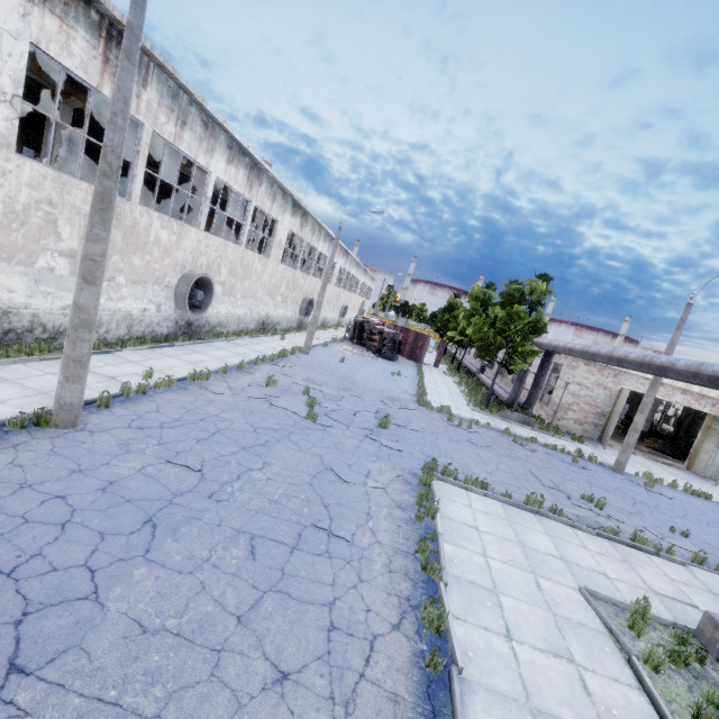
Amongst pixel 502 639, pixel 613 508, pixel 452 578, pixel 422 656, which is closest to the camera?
pixel 422 656

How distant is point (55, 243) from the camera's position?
1068 cm

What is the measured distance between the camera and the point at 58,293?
11242mm

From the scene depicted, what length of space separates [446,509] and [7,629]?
7.95 m

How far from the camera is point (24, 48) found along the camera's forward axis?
8594mm

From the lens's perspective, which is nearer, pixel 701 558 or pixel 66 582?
pixel 66 582

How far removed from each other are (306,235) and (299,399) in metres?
19.8

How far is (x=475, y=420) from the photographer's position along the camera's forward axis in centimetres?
1873

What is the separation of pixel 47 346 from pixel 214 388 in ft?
16.7

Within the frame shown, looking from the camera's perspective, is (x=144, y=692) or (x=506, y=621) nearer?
(x=144, y=692)

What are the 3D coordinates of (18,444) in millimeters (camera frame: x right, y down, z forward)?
(-6350, 1580, 6695)

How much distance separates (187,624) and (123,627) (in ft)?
2.23

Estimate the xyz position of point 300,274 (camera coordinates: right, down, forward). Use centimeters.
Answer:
(-518, -745, 3156)

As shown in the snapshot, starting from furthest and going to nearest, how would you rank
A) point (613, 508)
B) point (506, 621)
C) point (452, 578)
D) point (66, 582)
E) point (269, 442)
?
point (613, 508), point (269, 442), point (452, 578), point (506, 621), point (66, 582)

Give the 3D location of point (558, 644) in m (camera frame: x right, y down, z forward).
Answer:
(3.19, 4.56, 5.76)

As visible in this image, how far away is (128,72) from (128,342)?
10.1 meters

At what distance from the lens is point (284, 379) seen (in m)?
16.5

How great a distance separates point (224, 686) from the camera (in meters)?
3.84

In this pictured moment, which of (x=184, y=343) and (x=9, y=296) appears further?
(x=184, y=343)

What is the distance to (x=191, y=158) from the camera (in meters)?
15.1

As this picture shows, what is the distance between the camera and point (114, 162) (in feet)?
22.5

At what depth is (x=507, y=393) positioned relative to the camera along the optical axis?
24.6 metres

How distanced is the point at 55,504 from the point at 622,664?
932 cm
